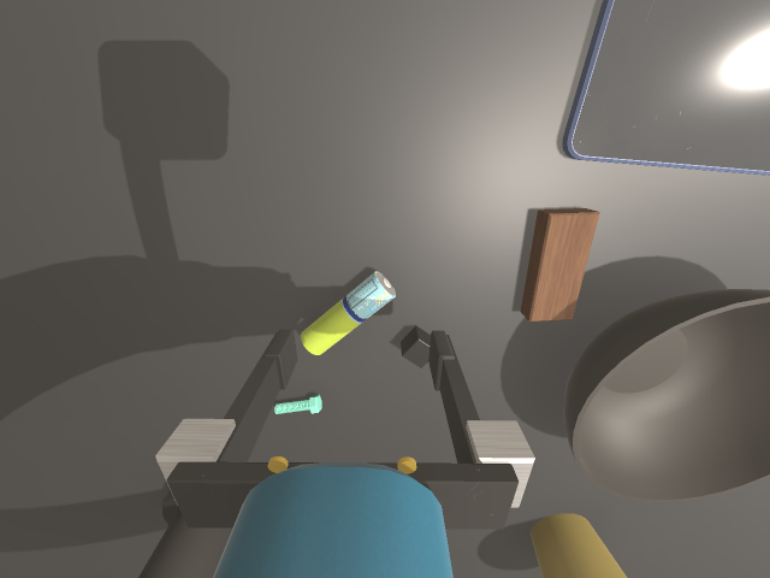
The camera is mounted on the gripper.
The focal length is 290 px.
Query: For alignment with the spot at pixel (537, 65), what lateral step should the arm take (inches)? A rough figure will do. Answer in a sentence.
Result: To line the gripper up with the spot at pixel (537, 65), it needs to move 4in to the right.
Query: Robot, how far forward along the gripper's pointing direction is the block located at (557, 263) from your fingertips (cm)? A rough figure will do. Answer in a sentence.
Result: The approach depth from the fingertips to the block located at (557, 263) is about 4cm.
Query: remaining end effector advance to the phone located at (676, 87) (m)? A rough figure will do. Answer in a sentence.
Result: For the fingertips to be even with the phone located at (676, 87), the arm must advance 0.05m.
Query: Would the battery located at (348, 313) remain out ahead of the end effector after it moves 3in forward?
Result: No
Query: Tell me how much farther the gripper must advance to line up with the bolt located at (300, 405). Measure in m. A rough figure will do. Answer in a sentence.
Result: The approach-axis offset between the TCP and the bolt located at (300, 405) is 0.05m.
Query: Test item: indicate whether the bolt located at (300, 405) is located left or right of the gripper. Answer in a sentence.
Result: The lateral correction needed for the bolt located at (300, 405) is to the left.
